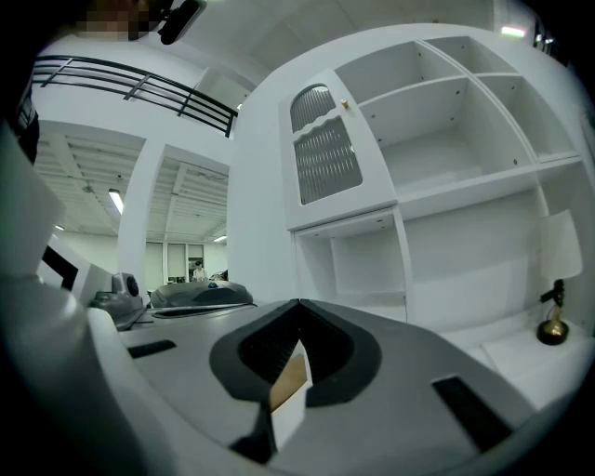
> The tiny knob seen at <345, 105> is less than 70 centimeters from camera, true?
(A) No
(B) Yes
B
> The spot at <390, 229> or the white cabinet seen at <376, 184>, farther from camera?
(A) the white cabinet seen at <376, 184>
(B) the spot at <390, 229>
B
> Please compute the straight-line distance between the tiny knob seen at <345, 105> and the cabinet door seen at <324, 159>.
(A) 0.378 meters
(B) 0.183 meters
B
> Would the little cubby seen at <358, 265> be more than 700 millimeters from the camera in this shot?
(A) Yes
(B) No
B
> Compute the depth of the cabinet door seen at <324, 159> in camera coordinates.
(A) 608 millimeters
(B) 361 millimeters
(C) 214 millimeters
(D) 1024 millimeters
B
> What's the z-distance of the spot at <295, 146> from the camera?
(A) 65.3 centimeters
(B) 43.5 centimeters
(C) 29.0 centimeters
B
